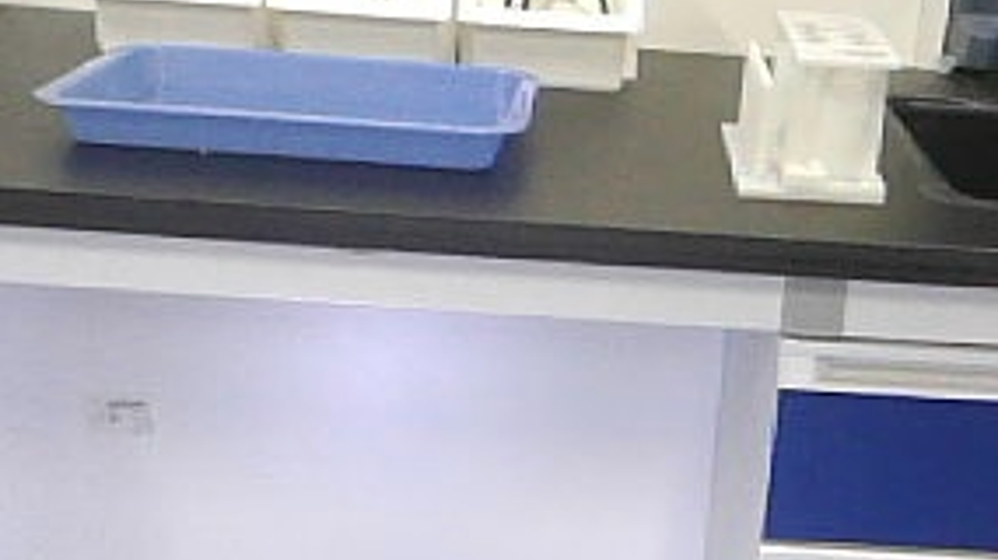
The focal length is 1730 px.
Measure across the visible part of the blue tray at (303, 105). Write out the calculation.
True size ≈ 32.9 cm
Edges: (47, 87), (526, 122)
Apparent size = √((526 − 47)² + (122 − 87)²) = 480 px
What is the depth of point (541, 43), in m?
1.470
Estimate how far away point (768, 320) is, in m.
1.092
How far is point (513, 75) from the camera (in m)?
1.356
